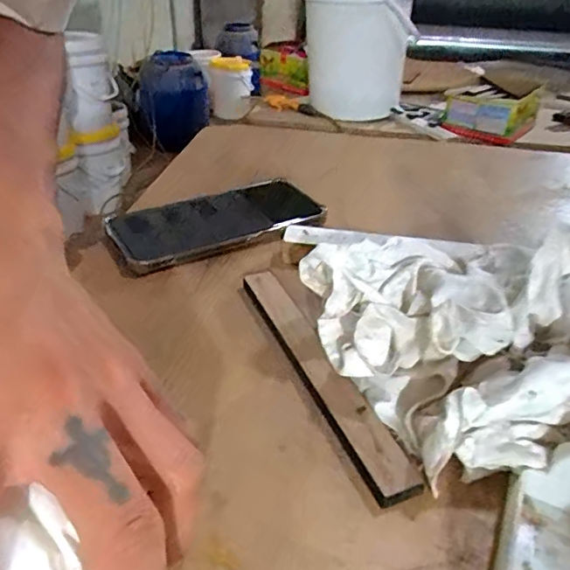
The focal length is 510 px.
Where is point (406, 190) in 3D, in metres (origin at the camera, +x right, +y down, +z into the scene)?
(0.125, -0.098, 0.527)

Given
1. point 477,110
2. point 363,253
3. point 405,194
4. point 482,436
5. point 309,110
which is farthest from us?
point 309,110

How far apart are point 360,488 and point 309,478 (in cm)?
2.3

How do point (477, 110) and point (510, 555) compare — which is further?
point (477, 110)

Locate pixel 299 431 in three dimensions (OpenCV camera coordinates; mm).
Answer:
(7, 71, 249)

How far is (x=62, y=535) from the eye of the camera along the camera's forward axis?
14.7cm

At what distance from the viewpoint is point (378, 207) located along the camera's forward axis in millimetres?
547

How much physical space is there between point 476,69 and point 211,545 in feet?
7.731

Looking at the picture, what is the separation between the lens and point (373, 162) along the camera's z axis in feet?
1.750

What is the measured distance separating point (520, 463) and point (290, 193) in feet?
0.992

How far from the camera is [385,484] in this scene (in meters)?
0.215

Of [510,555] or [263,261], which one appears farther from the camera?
[263,261]

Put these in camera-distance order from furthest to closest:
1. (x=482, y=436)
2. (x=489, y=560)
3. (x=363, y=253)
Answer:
1. (x=363, y=253)
2. (x=482, y=436)
3. (x=489, y=560)

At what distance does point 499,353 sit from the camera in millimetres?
238

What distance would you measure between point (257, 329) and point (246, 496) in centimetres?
11.3

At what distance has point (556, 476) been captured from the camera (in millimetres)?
211

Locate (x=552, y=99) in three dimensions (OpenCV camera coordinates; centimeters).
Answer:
(89.6, -62.3, 171.4)

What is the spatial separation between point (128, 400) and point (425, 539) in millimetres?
132

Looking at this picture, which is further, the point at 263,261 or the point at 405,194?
the point at 405,194

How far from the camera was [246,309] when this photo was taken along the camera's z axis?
328mm

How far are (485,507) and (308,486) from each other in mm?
77

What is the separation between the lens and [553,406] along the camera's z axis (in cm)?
20.8

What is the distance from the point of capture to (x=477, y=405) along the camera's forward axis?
207 mm
